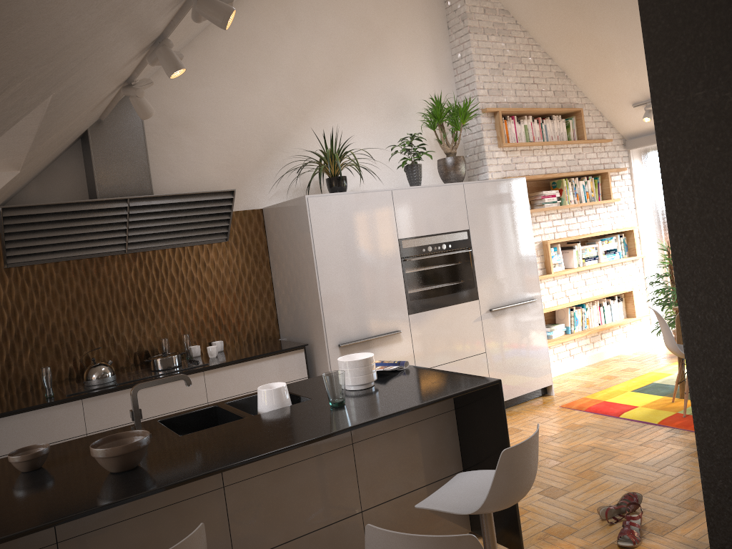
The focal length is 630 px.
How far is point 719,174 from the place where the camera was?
1.68ft

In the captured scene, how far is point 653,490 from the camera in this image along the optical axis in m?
3.59

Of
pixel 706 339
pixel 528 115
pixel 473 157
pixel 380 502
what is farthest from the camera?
pixel 528 115

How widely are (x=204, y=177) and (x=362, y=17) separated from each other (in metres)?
2.20

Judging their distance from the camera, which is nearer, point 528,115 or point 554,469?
point 554,469

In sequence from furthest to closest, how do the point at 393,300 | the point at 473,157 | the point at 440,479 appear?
the point at 473,157 → the point at 393,300 → the point at 440,479

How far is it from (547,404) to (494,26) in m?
3.68

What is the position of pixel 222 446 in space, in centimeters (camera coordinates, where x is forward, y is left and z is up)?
(241, 54, -76)

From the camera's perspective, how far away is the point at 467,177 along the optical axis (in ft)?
21.0

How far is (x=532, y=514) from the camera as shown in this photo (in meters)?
3.49

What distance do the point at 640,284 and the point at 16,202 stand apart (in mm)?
6357

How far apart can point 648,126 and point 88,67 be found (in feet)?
21.1

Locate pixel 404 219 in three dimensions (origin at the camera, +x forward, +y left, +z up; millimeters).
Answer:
(4986, -307, 219)

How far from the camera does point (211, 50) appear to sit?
505cm

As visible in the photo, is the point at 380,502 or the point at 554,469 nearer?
the point at 380,502

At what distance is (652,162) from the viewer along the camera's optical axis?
23.3 feet

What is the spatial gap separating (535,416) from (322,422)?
125 inches

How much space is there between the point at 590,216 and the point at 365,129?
282cm

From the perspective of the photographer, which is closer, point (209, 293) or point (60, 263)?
point (60, 263)

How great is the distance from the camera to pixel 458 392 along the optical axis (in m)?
2.73

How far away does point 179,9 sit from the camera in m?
2.63

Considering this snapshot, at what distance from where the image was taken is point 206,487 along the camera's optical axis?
97.1 inches

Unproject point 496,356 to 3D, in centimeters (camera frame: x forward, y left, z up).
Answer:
(541, -111, -93)
